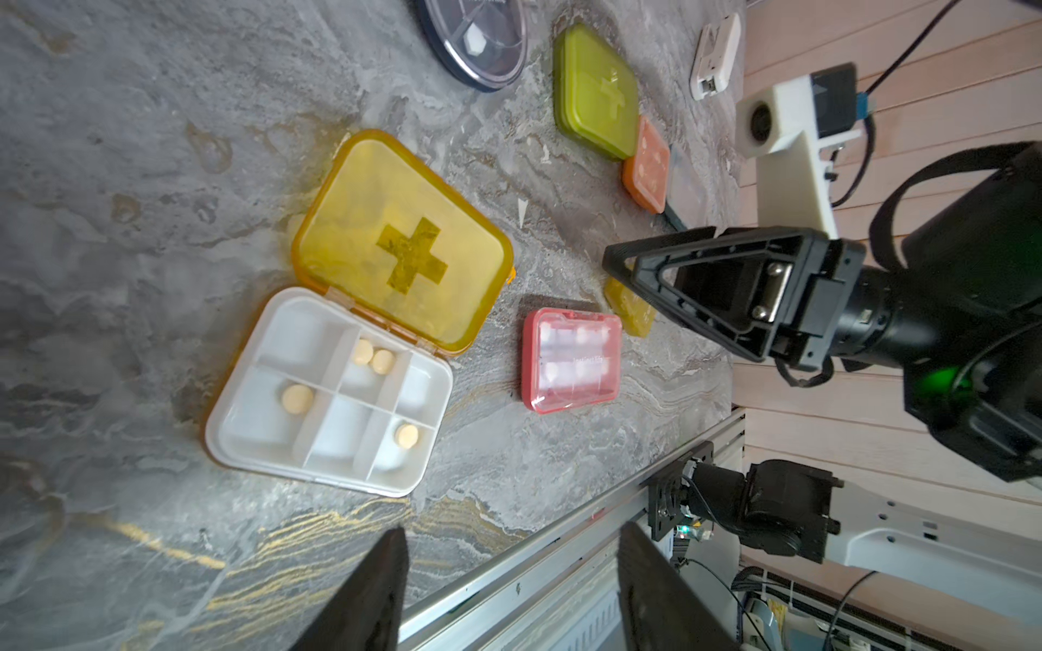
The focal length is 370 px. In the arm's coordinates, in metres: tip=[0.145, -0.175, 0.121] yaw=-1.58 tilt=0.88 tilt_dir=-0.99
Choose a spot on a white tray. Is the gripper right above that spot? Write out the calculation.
White tray: at (334, 446)
Spot straight below the gripper: (365, 454)
Offset right in the image: about -0.012 m
Offset up in the image: about 0.006 m
Image right, in the arm's axes = (cos(yaw), sin(yaw)) = (cos(-1.58), sin(-1.58)) = (-0.009, -1.000)
Image up, in the arm's axes = (-sin(yaw), cos(yaw)) = (1.000, -0.009)
Move = offset right * image right + offset up * image up = -0.012 * (-0.009, -1.000) + 0.006 * (1.000, -0.009) = (0.006, 0.012) m
Goal = tip + move = (0.145, -0.175) + (0.006, 0.012) = (0.151, -0.163) m
Length of the move = sqrt(0.006^2 + 0.012^2) = 0.013 m
Lined up (within 0.02 m)? 0.013 < 0.02, so yes
